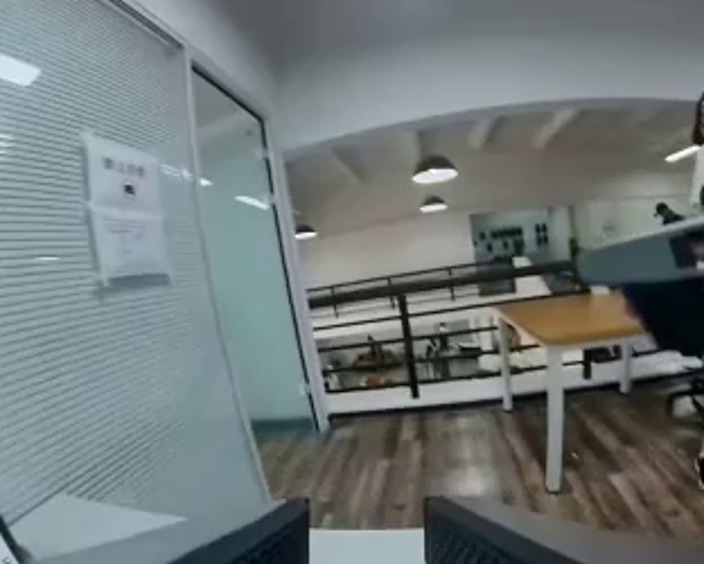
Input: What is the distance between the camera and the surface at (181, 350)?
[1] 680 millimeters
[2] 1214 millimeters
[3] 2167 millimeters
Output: 2
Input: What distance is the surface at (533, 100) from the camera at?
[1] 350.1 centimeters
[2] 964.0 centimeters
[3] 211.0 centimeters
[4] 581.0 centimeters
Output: 3
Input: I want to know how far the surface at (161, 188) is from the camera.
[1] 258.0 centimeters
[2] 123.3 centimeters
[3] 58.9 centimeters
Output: 2
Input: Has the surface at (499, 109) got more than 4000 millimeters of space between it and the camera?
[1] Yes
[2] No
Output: 2
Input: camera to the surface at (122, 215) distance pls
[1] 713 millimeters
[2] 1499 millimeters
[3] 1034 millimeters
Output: 3
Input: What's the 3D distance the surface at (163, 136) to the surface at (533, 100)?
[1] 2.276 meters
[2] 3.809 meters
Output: 1
